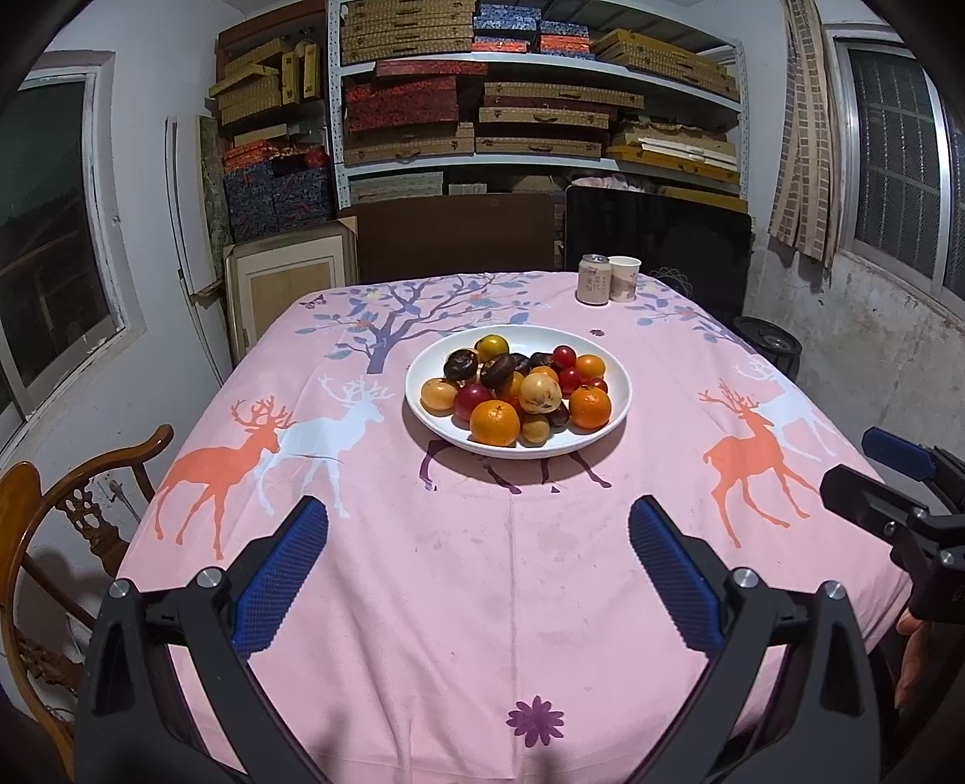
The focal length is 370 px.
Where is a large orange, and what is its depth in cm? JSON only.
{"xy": [494, 420], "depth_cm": 33.7}
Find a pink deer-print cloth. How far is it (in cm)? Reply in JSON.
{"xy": [477, 624], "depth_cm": 21.9}
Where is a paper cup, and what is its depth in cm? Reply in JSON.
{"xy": [625, 265], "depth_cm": 65.0}
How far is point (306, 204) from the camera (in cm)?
136.9
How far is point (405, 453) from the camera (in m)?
0.364
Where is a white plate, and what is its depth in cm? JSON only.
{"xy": [524, 338], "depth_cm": 51.6}
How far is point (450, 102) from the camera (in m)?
1.063
